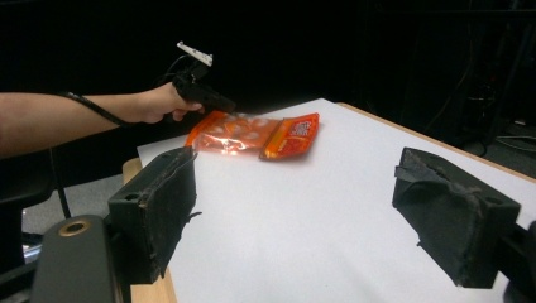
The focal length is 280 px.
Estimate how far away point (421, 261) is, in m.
0.30
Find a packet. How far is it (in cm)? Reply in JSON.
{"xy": [229, 134], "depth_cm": 57.6}
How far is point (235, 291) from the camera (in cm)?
28.8
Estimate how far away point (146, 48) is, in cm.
110.5
